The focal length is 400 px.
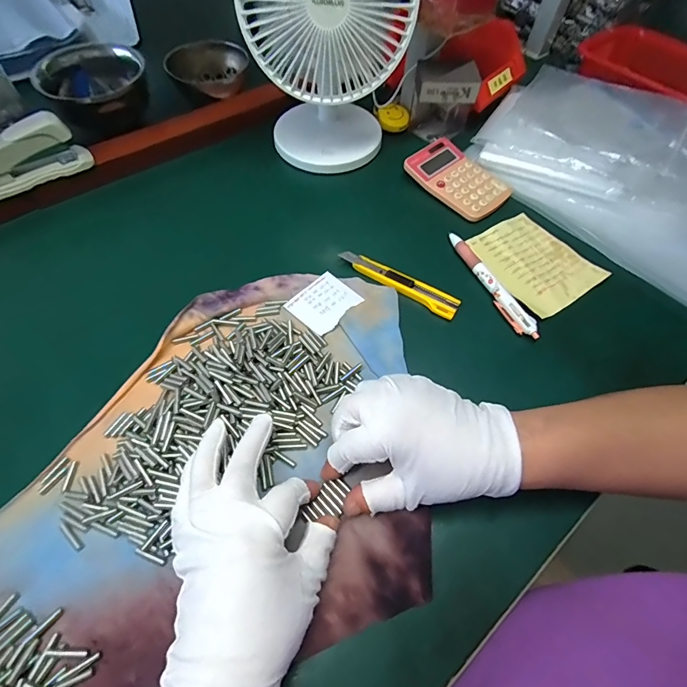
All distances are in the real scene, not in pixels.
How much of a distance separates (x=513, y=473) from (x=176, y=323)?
11.60 inches

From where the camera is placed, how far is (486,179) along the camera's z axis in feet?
1.541

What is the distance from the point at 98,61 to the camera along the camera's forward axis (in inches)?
20.46

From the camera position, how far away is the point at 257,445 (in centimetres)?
27.5

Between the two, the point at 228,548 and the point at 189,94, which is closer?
the point at 228,548

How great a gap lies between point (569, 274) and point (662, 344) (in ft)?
0.343

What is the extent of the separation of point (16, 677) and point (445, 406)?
1.011 ft

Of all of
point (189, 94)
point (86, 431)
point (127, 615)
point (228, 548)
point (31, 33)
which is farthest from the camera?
point (31, 33)

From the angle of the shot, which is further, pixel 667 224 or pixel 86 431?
pixel 667 224

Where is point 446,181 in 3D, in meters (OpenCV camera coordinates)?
(0.120, -0.189, 0.467)

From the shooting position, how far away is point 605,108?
0.497 m

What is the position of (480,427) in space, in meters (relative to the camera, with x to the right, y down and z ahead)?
(0.092, 0.056, 0.268)

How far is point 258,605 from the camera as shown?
8.35 inches

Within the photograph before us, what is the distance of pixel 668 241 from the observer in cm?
43.5

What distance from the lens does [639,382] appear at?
35.5 cm

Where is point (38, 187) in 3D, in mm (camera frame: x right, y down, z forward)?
(-331, -168, 434)

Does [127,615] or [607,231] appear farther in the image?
[607,231]

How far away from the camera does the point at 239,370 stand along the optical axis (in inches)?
13.26

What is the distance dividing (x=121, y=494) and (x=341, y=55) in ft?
1.475

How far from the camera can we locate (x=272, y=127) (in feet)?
1.685

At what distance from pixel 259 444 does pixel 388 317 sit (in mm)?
174

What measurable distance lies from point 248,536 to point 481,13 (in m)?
0.539

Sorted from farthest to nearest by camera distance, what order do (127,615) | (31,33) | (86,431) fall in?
(31,33) > (86,431) > (127,615)
